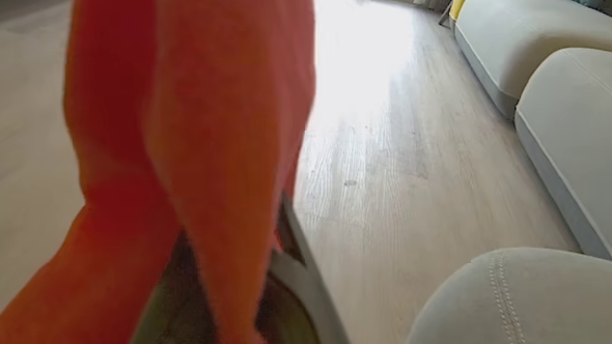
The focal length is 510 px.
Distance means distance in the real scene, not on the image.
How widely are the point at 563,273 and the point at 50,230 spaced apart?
783 millimetres

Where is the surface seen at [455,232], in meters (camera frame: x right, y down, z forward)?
(0.318, 0.127, 1.184)

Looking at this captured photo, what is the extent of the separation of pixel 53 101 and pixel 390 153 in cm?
92.7

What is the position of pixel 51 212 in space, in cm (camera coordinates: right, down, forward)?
(-47.8, 8.0, 92.9)

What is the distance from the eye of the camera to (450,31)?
295.7 cm

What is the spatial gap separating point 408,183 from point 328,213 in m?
0.288

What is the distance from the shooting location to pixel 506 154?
1604mm

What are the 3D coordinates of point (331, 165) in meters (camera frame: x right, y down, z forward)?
(0.061, -0.018, 1.321)

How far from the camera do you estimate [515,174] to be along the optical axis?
1.500 meters

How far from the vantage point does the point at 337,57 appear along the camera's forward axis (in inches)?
84.11

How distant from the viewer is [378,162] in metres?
1.396

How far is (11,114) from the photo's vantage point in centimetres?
118.3

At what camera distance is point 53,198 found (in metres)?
0.960

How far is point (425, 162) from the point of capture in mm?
1456

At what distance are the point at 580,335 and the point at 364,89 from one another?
1.486m

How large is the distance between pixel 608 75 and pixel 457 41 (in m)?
1.442

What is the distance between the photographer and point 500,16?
2031mm
